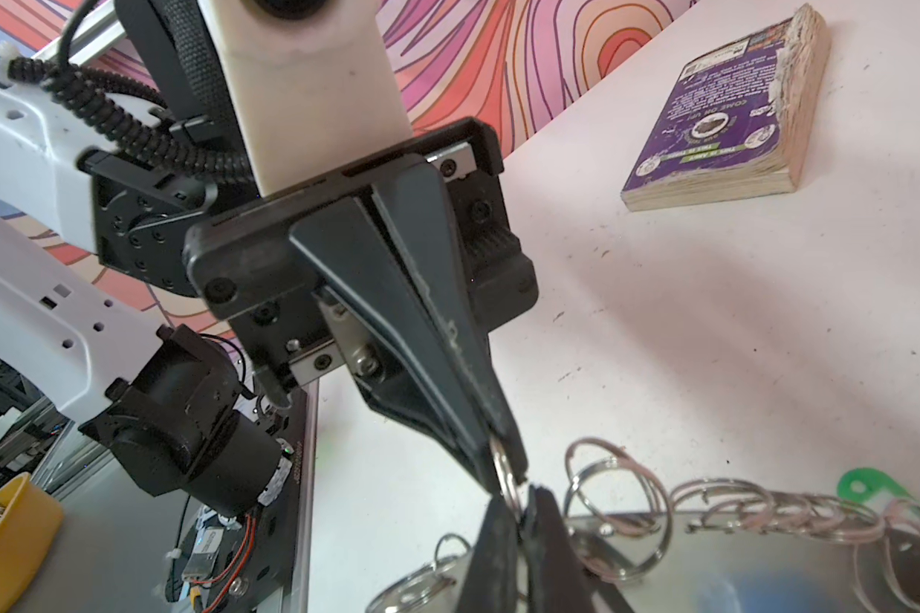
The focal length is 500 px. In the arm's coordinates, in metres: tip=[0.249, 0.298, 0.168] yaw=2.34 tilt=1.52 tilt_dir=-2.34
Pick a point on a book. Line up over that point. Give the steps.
Book: pixel (727, 140)
Going straight down, the gripper lands: below the image
Error right in the image ≈ 0.121 m
Error up in the image ≈ 0.299 m
Image right, in the arm's axes = (cos(yaw), sin(yaw)) = (cos(2.34), sin(2.34)) = (-0.696, 0.718)
Image up, in the arm's axes = (-sin(yaw), cos(yaw)) = (-0.718, -0.696)
Move = error right × image right + error up × image up = 0.121 × (-0.696, 0.718) + 0.299 × (-0.718, -0.696) = (-0.299, -0.121) m
Goal = tip + move = (0.249, 0.298) + (-0.299, -0.121) = (-0.050, 0.177) m
Distance to move = √((-0.299)² + (-0.121)²) = 0.323 m
Lined up before moving (within 0.02 m)? 0.323 ≥ 0.02, so no
